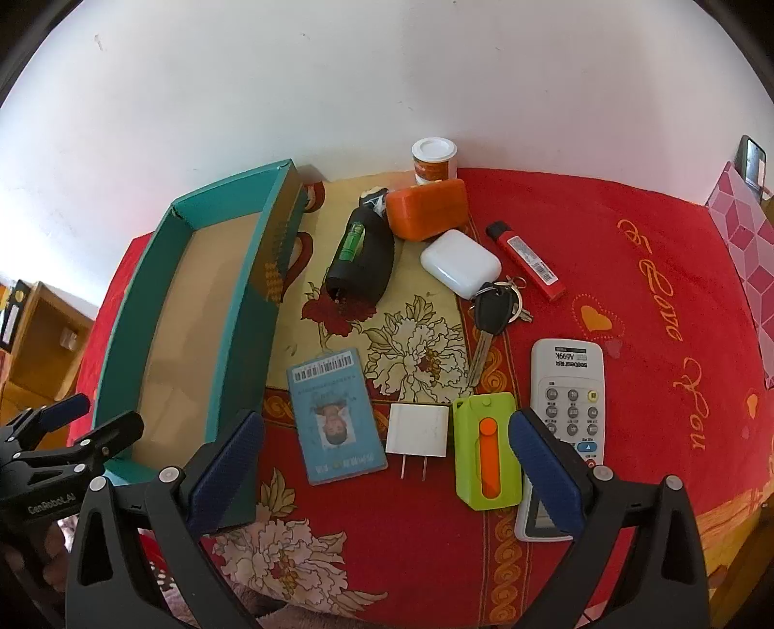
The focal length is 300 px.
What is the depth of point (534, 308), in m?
0.199
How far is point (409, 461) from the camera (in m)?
0.170
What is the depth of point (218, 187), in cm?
27.0
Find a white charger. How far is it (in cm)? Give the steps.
Position in the image: (416, 430)
Endpoints: (386, 438), (447, 443)
Apparent size = sqrt((447 - 386)**2 + (443 - 438)**2) = 61 px
Physical size ~ 3.5 cm
Depth = focal length * physical size / apparent size = 300 * 3.5 / 61 = 17.2 cm
